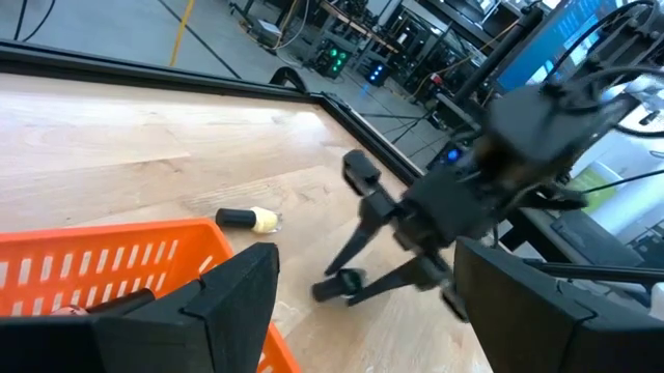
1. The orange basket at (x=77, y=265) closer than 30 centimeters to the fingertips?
yes
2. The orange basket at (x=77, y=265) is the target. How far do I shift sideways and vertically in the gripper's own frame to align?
left by 13.0 centimeters / down by 3.1 centimeters
